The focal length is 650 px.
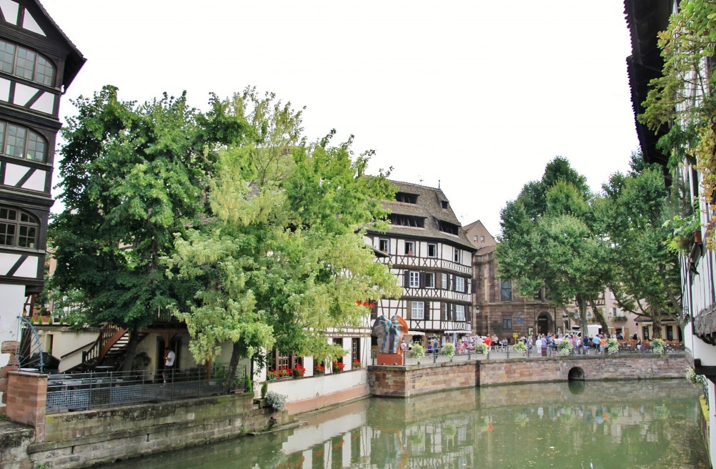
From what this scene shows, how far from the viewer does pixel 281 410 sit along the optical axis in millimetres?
22950

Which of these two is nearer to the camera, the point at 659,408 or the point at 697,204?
the point at 697,204

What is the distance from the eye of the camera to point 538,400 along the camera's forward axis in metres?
33.9

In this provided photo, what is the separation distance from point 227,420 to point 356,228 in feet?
25.0

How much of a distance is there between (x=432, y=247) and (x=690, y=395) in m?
19.6

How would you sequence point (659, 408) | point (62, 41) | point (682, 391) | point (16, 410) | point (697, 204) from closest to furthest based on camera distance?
1. point (697, 204)
2. point (16, 410)
3. point (62, 41)
4. point (659, 408)
5. point (682, 391)

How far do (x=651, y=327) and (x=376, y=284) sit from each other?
52.3 m

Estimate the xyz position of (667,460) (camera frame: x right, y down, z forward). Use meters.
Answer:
(8.98, 6.55, 18.71)

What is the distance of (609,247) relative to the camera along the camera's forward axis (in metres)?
44.2

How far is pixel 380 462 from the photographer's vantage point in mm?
18951

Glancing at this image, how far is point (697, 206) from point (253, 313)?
463 inches

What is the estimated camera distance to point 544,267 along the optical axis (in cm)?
4685

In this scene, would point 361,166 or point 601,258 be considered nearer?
point 361,166

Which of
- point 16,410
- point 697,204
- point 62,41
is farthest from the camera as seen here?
point 62,41

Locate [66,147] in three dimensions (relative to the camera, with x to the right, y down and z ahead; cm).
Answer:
(-909, -270, 2013)

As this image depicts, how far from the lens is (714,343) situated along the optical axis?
8.80m

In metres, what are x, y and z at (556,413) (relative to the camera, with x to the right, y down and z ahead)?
(9.00, 8.12, 29.24)

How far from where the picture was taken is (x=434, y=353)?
36544 millimetres

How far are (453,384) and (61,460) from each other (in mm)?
25091

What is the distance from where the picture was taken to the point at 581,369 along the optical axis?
43.6 meters

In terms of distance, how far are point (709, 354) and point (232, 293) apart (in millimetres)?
12204

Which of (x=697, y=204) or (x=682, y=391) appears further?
(x=682, y=391)

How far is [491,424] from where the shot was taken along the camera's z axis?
1026 inches
